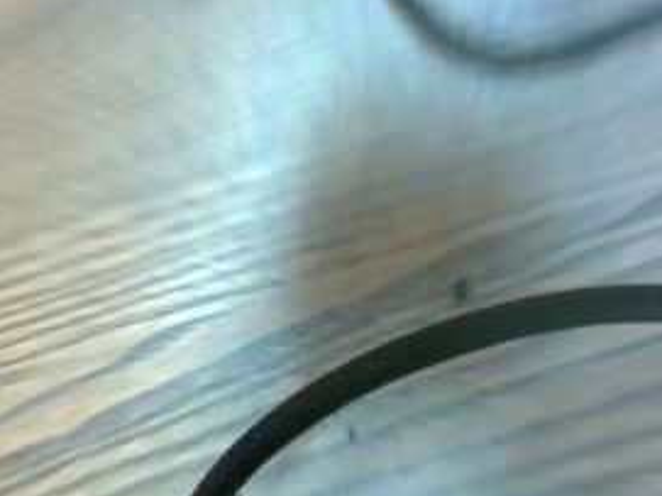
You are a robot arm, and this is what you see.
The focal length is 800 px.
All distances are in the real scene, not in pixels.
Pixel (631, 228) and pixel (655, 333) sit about 1.0 inches from each other.
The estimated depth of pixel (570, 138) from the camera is 7.9 inches.
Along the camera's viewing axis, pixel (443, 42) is 7.9 inches out.
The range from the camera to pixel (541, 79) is 7.9 inches.
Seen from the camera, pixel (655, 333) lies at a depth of 8.0 inches.
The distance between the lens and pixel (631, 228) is 7.9 inches.
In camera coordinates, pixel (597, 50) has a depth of 7.8 inches.
